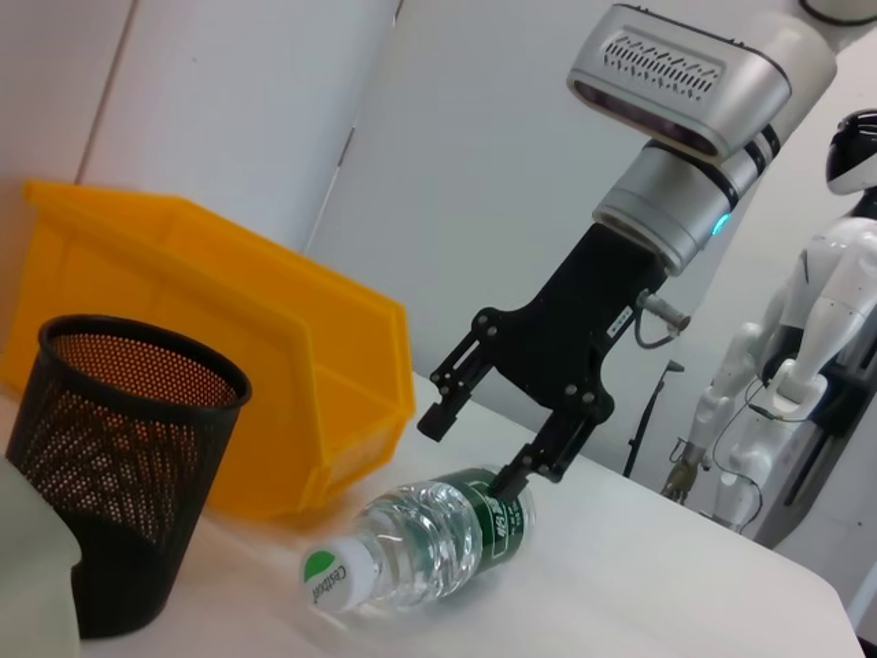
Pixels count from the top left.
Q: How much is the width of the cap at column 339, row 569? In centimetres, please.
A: About 3.3 cm across.
